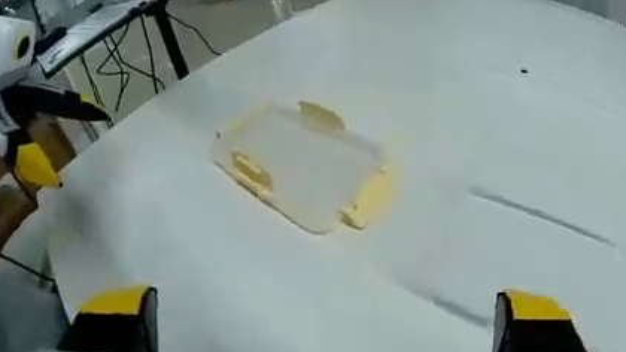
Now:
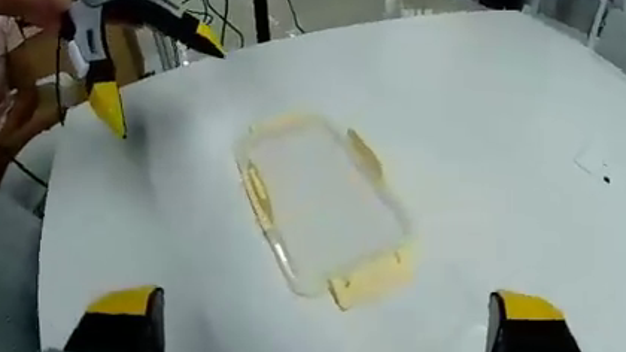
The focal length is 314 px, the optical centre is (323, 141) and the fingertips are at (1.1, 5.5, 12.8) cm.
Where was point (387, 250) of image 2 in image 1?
[372, 171]
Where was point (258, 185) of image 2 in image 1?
[249, 165]
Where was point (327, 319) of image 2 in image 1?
[350, 242]
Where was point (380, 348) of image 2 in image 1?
[405, 243]
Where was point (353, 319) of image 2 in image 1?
[372, 232]
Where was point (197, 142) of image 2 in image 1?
[173, 164]
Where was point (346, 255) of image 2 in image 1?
[343, 190]
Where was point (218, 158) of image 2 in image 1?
[197, 168]
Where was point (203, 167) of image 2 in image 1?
[189, 179]
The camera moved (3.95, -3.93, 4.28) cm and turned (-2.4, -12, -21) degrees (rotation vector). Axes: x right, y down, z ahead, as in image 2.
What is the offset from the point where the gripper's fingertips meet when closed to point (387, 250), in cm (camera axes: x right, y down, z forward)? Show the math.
In image 1: (372, 171)
Lens distortion: too large to triangulate
Estimated depth ≈ 22.5 cm
Right of the camera ≈ 4.9 cm
Down from the camera ≈ 8.3 cm
From the fingertips = (right, down, depth) − fingertips = (4.9, 8.3, 22.5) − (1.1, 5.5, 12.8) = (3.8, 2.8, 9.7) cm
Between the fingers? no
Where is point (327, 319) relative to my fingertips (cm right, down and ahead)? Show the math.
In image 1: (350, 242)
Lens distortion: too large to triangulate
Estimated depth ≈ 18.4 cm
Right of the camera ≈ 0.3 cm
Down from the camera ≈ 11.8 cm
From the fingertips = (right, down, depth) − fingertips = (0.3, 11.8, 18.4) − (1.1, 5.5, 12.8) = (-0.8, 6.3, 5.6) cm
Between the fingers? no
